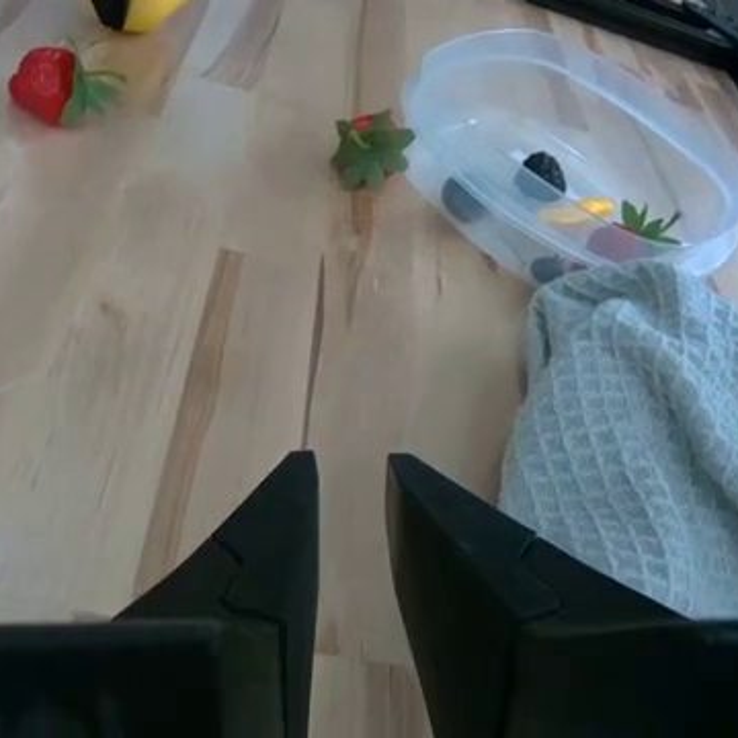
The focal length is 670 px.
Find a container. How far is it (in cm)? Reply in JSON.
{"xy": [515, 95], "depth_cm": 39.4}
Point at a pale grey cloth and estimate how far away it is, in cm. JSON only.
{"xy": [702, 472], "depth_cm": 20.1}
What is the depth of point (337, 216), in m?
0.312
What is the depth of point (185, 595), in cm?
6.2
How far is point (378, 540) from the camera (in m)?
0.215
